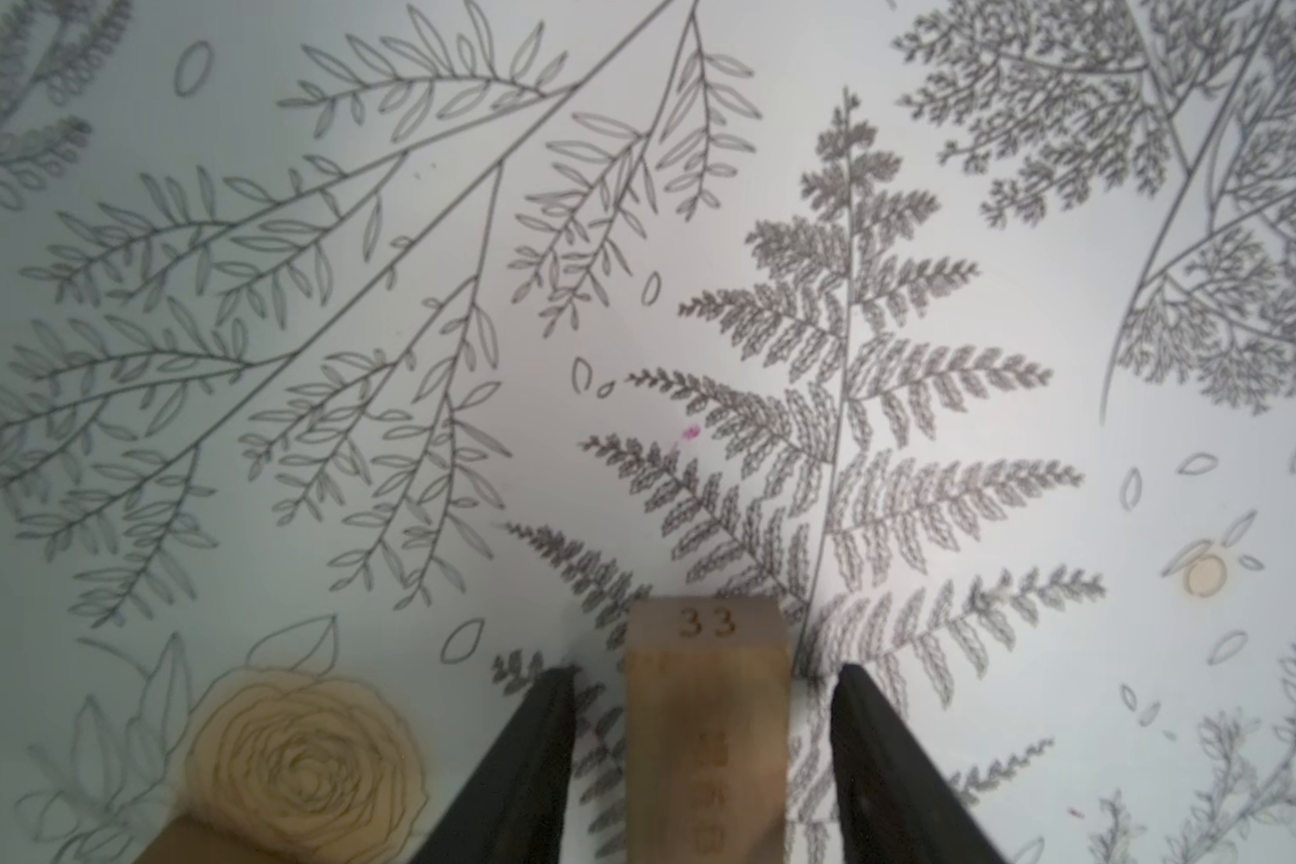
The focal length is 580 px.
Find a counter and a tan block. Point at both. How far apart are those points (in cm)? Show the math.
Counter: pixel (216, 478), depth ~ 9.0 cm
Tan block: pixel (708, 747), depth ~ 8.6 cm
Offset across the image ~ 8.5 cm
Depth offset = 9.0 - 8.6 = 0.4 cm
Total distance = sqrt(offset across the image**2 + depth offset**2) = sqrt(8.5**2 + 0.4**2) = 8.5 cm
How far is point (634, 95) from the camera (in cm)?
8.7
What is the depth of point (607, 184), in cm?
8.8
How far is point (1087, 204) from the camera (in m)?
0.093
